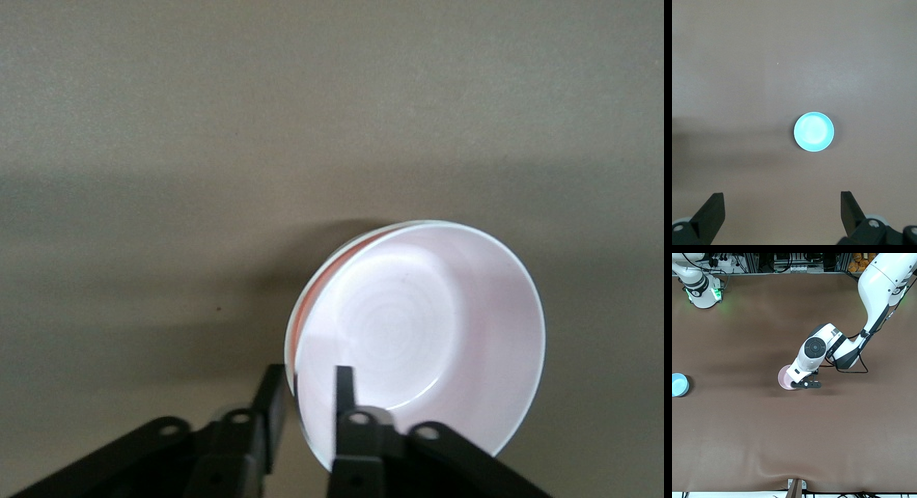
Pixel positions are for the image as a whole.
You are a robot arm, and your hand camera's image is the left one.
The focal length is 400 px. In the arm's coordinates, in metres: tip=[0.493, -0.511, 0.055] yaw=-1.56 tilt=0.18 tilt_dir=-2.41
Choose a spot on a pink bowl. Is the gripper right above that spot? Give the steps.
Pink bowl: pixel (425, 321)
Where the gripper would land: (305, 365)
Error right in the picture ≈ 0.065 m
Error up in the picture ≈ 0.014 m
Picture right, in the arm's axes = (cos(yaw), sin(yaw)) = (cos(-1.56), sin(-1.56)) = (0.011, -1.000)
Picture up, in the arm's axes = (-sin(yaw), cos(yaw)) = (1.000, 0.011)
Move = error right × picture right + error up × picture up = 0.065 × (0.011, -1.000) + 0.014 × (1.000, 0.011) = (0.015, -0.065) m
Goal = tip + move = (0.493, -0.511) + (0.015, -0.065) = (0.508, -0.576) m
Distance to move = √(0.015² + (-0.065)²) = 0.067 m
Lined up (within 0.02 m)? 0.067 ≥ 0.02, so no
